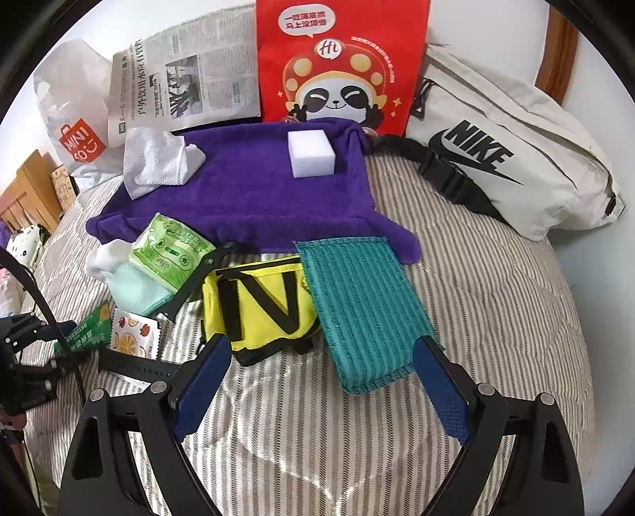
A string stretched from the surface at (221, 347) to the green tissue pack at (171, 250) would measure 5.0 in.
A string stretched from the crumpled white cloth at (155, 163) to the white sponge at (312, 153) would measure 8.4 in.
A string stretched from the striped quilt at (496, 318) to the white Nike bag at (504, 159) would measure 7.7 in.
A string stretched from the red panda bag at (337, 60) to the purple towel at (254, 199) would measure 8.9 in.
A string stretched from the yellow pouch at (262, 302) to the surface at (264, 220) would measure 2.8 in.
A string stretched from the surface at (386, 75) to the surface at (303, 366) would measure 14.3 in.
